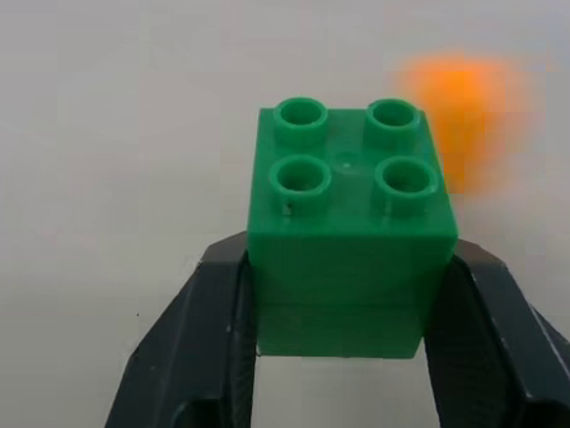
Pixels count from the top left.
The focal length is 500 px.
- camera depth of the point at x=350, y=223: 8 cm
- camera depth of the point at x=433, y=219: 8 cm
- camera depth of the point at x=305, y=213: 8 cm
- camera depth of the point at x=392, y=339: 9 cm
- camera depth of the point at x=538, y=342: 6 cm
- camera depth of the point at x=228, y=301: 7 cm
